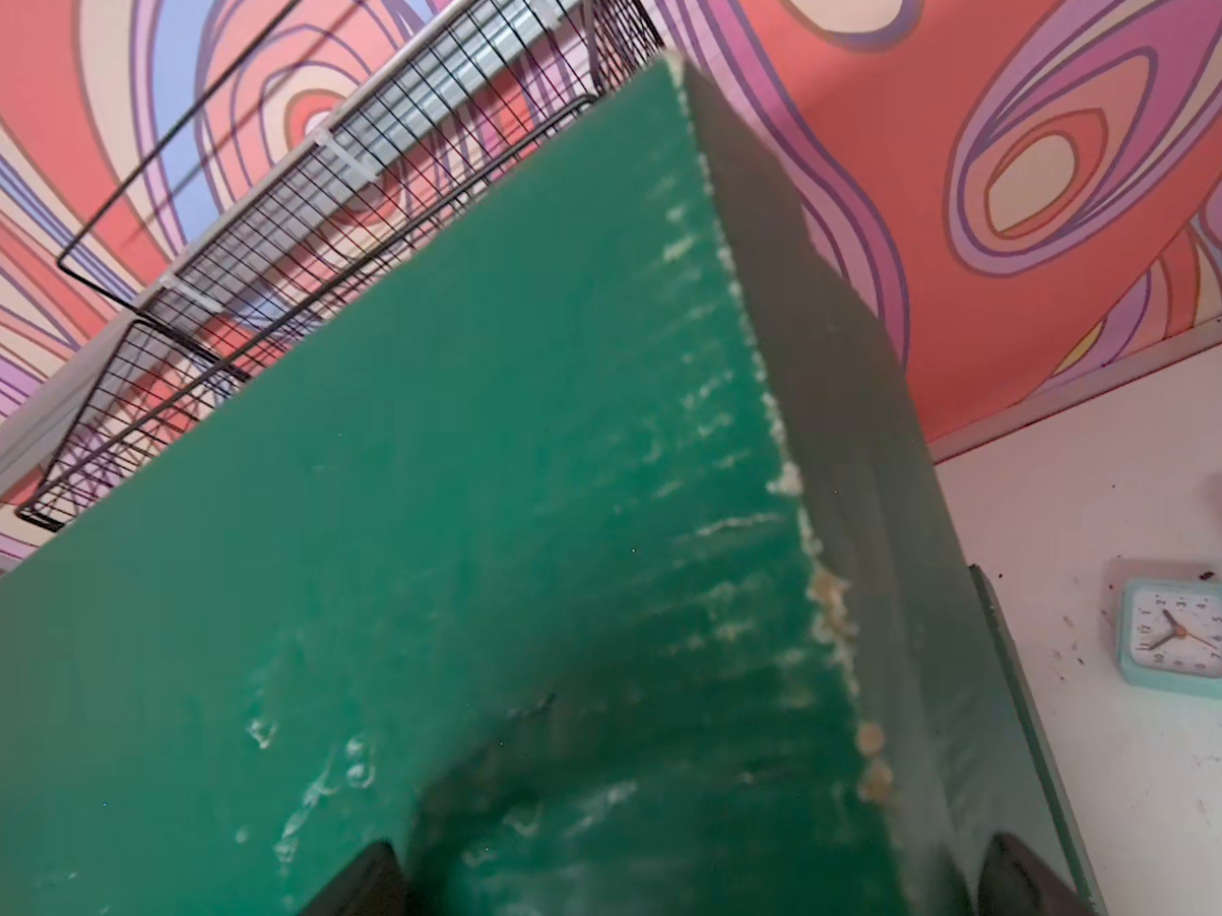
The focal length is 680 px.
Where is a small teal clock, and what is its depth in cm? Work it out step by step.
Location: (1178, 618)
Opposite edges: (1178, 692), (1181, 583)
Size in the image = √((1181 - 1178)² + (692 - 583)²) = 109 px
Physical size ≈ 6.5 cm
Distance from the camera = focal length × physical size / size in the image = 680 × 6.5 / 109 = 40.6 cm
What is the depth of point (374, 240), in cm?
45.0
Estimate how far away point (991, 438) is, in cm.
58.7
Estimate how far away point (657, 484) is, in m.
0.081
